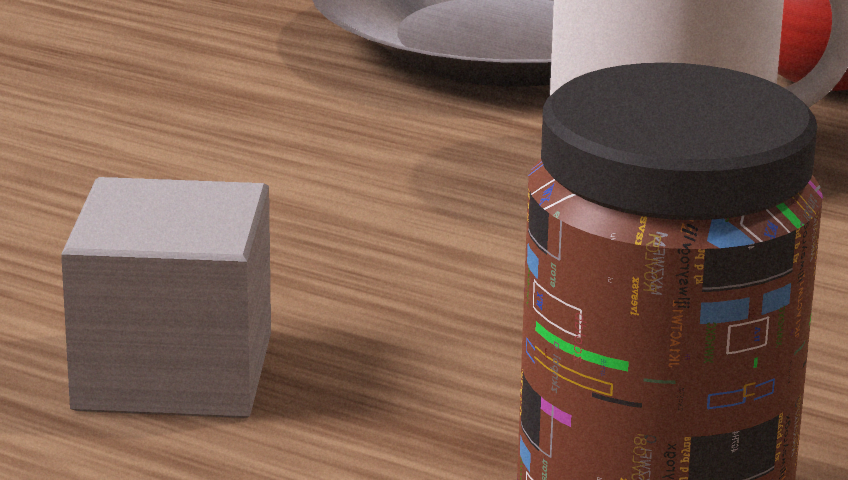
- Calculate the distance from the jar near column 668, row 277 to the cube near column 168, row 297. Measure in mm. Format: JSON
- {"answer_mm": 163}
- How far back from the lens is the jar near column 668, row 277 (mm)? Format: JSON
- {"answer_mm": 530}
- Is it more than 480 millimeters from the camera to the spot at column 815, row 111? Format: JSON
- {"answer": true}
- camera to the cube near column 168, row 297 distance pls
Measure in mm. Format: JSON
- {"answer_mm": 634}
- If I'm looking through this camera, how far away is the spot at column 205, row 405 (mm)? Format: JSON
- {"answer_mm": 648}
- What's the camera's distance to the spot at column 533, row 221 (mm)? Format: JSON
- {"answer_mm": 553}
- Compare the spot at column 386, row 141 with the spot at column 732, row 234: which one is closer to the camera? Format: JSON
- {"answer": "spot at column 732, row 234"}
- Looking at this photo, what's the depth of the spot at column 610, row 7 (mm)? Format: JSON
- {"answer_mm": 753}
